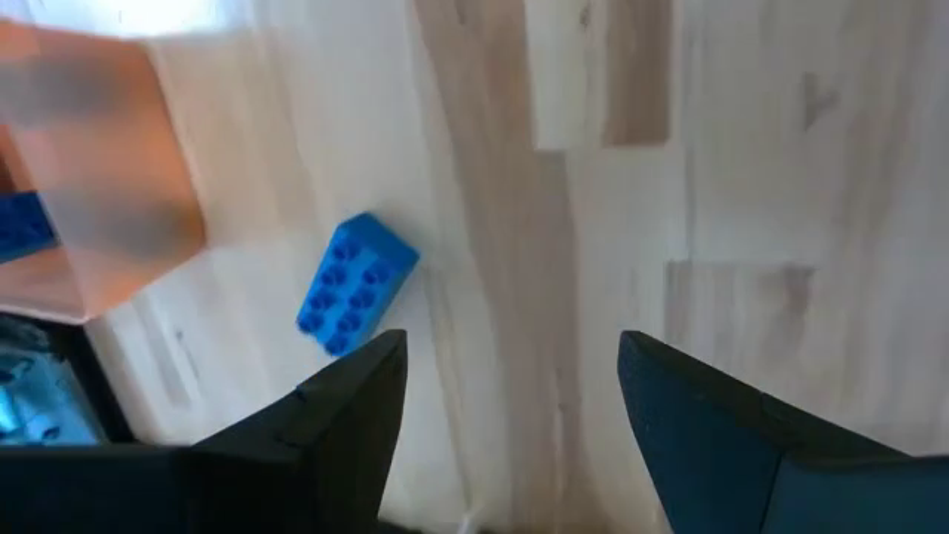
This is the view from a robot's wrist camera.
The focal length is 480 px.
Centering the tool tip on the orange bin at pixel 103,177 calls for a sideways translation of 17 centimetres to the left.
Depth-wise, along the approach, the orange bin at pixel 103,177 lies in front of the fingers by 11 centimetres.
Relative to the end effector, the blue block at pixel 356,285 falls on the left.
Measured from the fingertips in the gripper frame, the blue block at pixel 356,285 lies 6 centimetres to the left, 2 centimetres down and 10 centimetres forward.
